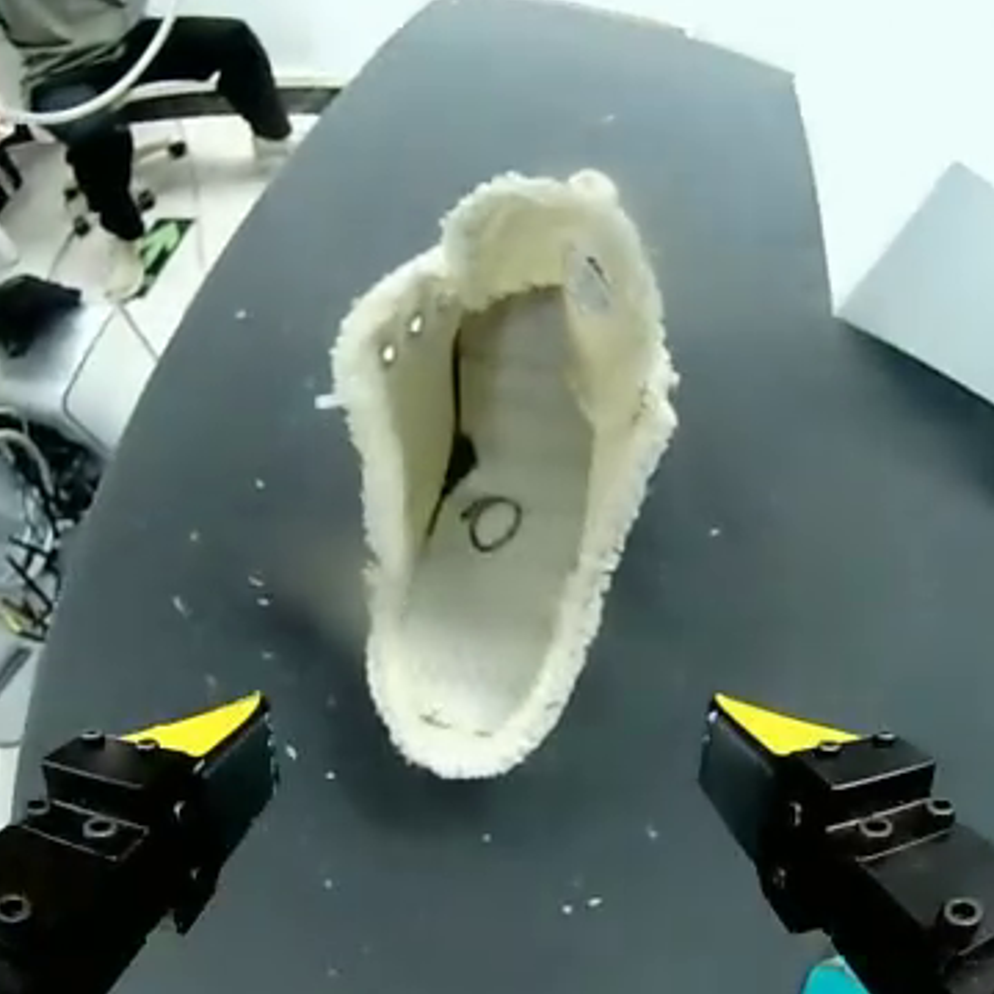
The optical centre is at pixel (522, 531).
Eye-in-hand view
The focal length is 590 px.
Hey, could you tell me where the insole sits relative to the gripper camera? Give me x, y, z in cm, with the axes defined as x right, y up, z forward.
[-0.7, -4.7, 21.6]
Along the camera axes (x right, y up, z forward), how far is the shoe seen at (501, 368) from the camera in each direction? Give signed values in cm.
[0.3, 6.2, 25.8]
